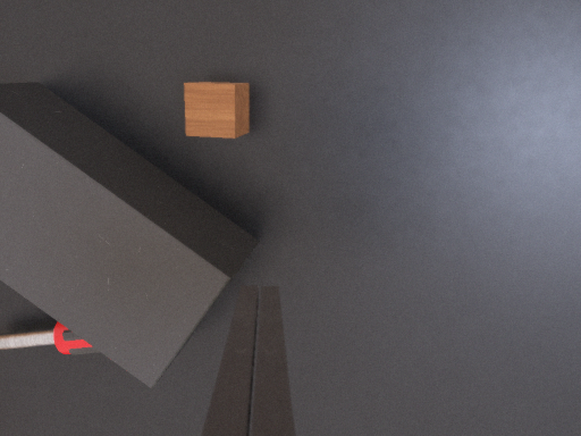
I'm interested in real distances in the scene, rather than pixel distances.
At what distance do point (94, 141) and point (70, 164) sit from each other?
1.33 inches

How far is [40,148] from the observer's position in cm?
22.2

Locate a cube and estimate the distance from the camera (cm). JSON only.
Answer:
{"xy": [217, 109], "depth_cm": 23.1}

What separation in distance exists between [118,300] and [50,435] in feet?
0.562

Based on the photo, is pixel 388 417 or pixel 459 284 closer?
pixel 459 284

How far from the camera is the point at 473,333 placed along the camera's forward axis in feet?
0.861

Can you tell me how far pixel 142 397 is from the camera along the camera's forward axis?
1.039ft

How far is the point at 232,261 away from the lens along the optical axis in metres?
0.235

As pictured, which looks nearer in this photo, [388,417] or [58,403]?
[388,417]

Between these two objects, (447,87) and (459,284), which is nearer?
(447,87)

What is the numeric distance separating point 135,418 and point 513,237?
25.1 cm

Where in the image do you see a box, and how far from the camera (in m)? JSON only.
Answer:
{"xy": [106, 235], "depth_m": 0.228}

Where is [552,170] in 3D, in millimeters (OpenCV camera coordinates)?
(121, -22, 233)

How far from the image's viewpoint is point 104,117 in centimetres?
26.9

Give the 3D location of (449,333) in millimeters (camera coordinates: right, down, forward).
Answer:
(84, 61, 265)

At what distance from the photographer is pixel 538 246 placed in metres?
0.244

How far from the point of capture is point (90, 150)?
0.242m

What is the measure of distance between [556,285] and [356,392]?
12.0 centimetres

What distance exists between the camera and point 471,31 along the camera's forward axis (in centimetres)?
22.4
